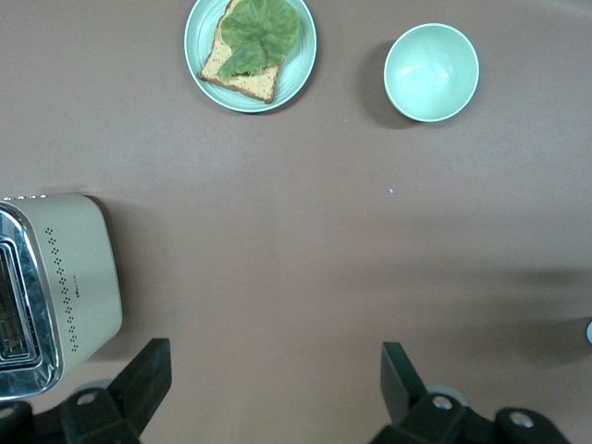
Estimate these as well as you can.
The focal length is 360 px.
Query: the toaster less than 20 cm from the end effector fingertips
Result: no
